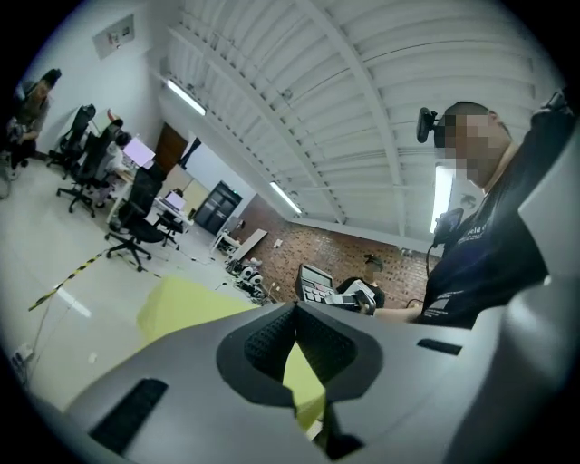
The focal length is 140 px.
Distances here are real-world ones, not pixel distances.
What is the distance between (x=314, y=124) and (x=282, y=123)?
0.583m

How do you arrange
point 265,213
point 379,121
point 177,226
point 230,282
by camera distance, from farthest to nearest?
point 265,213
point 230,282
point 177,226
point 379,121

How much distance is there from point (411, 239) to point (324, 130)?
8.254ft

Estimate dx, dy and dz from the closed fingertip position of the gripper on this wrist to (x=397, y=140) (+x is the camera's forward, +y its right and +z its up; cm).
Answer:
(113.3, 125.7, 120.6)

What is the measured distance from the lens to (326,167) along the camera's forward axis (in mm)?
2372

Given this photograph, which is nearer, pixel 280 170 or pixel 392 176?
pixel 392 176

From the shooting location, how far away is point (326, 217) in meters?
3.991

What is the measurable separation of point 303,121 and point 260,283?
4.142m

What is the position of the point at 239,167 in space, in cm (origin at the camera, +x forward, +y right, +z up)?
(354.1, -152.0, 194.4)

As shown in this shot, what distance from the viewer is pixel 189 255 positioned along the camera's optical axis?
2636 millimetres

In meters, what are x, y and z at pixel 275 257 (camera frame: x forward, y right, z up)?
(4.379, -0.556, -0.722)

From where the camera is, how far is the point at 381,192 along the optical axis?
82.78 inches

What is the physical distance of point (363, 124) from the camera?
52.13 inches

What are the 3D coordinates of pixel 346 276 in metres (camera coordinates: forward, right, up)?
(2.713, 1.114, -0.866)

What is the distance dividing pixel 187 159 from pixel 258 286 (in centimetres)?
610.6

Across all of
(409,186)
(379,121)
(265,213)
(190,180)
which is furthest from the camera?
(265,213)

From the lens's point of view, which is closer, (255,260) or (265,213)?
(255,260)

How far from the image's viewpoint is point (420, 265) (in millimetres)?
1912

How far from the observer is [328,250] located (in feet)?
11.038

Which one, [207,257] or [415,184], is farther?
[207,257]

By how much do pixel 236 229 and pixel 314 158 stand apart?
6.406 m

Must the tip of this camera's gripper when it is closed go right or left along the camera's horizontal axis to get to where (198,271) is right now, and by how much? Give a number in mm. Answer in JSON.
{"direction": "left", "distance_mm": 1798}

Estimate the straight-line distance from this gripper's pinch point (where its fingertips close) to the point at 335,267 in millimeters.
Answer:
3102

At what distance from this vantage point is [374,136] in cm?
137.4

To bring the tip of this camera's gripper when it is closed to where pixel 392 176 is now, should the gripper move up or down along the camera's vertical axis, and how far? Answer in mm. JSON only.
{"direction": "up", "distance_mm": 842}

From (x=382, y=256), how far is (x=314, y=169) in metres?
2.200

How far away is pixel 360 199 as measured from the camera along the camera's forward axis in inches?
102.73
